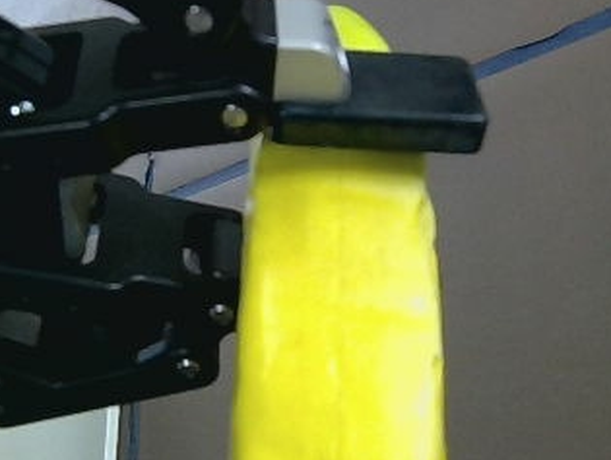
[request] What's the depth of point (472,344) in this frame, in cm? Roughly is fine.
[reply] approx. 42 centimetres
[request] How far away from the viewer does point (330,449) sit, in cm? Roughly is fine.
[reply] approx. 13 centimetres
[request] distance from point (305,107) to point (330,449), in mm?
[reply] approx. 57 millimetres
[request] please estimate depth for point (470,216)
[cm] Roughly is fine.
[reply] approx. 44 centimetres
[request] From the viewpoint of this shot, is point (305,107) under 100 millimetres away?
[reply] no
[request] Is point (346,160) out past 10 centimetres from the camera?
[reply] yes
